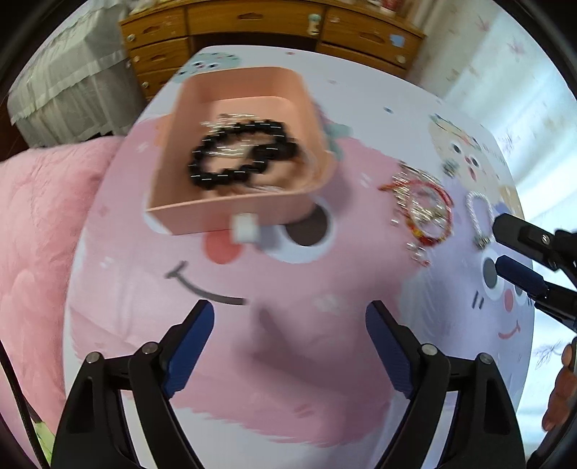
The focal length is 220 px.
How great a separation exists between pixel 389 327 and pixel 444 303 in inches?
5.74

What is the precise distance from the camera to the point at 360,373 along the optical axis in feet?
0.500

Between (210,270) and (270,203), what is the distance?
72mm

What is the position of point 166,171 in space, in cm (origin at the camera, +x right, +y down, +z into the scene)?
(-9.5, -5.7, 14.9)

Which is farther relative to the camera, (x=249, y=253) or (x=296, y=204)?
(x=249, y=253)

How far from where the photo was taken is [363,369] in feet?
0.504

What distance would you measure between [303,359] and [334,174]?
0.167 m

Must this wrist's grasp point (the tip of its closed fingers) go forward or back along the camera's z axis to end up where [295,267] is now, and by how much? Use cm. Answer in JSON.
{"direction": "forward", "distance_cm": 4.4}

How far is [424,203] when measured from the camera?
0.677 ft

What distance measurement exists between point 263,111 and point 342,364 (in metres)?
0.265

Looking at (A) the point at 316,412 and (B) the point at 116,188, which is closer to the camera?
(A) the point at 316,412

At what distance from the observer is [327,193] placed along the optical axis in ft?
0.645

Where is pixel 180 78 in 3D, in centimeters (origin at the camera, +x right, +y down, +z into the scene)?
(-16.5, -25.7, 24.1)

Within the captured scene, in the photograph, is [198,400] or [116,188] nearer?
[198,400]

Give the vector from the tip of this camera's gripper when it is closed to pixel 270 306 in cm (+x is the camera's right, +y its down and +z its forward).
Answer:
(-1.3, 1.2, 3.3)

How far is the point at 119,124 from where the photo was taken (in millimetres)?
796

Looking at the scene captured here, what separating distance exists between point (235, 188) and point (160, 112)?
6.97 inches

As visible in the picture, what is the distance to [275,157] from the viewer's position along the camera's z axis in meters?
0.163

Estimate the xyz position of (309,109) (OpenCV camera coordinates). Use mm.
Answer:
(20, -120, 171)

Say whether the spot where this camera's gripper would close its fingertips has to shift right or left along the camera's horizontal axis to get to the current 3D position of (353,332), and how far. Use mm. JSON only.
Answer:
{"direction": "right", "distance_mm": 53}

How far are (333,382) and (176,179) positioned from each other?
0.209 metres

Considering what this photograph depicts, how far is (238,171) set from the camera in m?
0.160

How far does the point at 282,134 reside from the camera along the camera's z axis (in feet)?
0.548

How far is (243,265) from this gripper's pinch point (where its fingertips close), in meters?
0.056

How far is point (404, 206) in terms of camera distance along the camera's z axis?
19.9 cm
